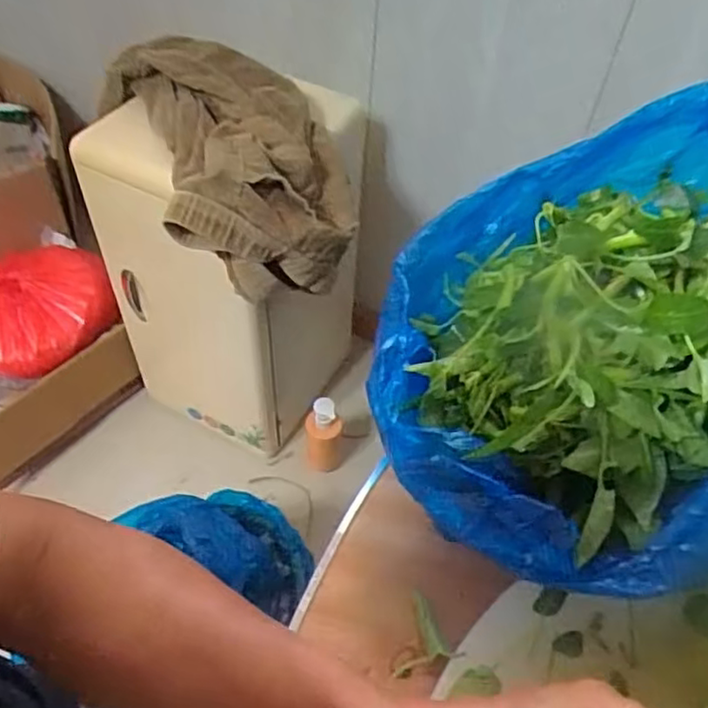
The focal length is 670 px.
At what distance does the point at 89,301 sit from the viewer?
1.175 metres

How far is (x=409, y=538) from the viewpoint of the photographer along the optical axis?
43.9cm

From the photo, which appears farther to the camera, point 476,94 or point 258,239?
point 476,94

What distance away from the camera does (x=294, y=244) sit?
78.4 cm

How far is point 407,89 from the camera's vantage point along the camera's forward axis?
1.151m

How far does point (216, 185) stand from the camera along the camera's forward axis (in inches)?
28.65

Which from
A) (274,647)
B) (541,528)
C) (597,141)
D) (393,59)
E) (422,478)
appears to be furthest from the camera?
(393,59)

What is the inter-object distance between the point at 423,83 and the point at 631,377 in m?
0.883

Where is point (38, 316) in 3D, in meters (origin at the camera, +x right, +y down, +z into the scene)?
(-0.543, -0.065, 1.151)

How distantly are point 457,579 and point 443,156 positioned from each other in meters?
1.041

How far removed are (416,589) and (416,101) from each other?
963mm

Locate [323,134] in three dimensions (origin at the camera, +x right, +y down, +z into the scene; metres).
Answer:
(-0.039, -0.283, 0.859)

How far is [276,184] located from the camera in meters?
0.764

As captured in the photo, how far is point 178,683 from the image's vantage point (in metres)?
0.317

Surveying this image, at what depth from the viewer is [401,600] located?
1.348 feet

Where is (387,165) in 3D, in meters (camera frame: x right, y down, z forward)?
(0.056, -0.316, 1.121)

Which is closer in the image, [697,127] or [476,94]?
[697,127]

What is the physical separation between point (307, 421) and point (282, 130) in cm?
51.9

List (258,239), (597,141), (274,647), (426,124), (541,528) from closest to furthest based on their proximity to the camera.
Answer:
(274,647) → (541,528) → (597,141) → (258,239) → (426,124)

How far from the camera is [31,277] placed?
112.5cm

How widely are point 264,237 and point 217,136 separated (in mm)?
149

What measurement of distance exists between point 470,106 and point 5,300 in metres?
0.852
